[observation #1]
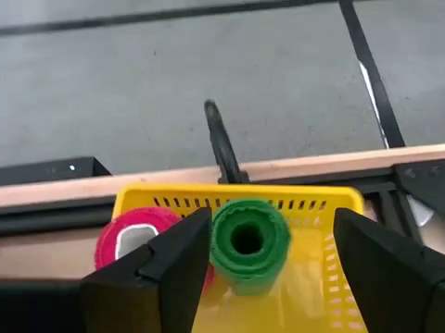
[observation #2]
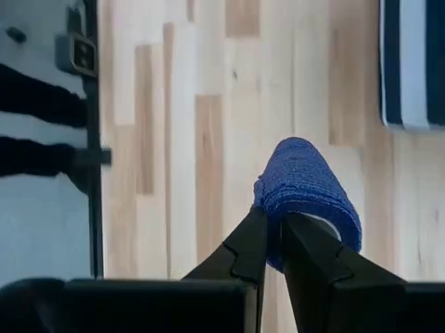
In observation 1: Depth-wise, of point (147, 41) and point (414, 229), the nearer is point (414, 229).
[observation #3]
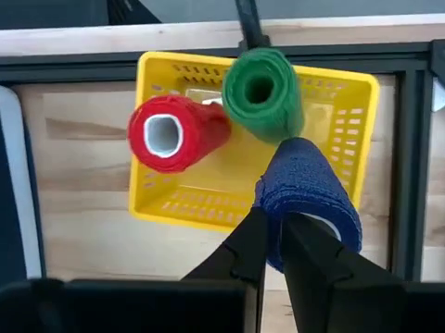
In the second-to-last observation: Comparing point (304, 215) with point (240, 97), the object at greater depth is point (240, 97).
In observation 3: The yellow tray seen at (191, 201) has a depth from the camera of 24 cm.
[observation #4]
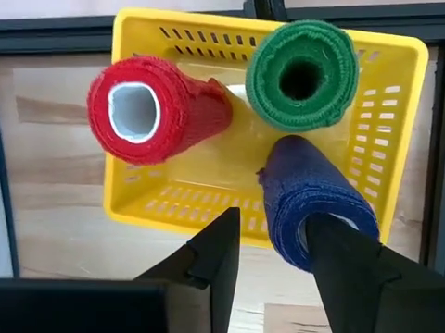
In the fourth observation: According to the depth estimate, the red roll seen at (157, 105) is 11 cm from the camera.
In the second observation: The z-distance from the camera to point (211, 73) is 41 cm.
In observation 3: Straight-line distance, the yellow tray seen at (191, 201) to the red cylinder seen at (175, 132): 9 cm.
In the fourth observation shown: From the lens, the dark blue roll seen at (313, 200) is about 9 cm away.
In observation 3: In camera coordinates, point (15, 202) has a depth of 26 cm.
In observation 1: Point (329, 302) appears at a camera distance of 20 cm.
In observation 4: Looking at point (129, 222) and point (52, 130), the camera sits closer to point (129, 222).
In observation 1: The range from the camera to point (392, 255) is 7 cm.
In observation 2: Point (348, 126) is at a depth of 37 cm.
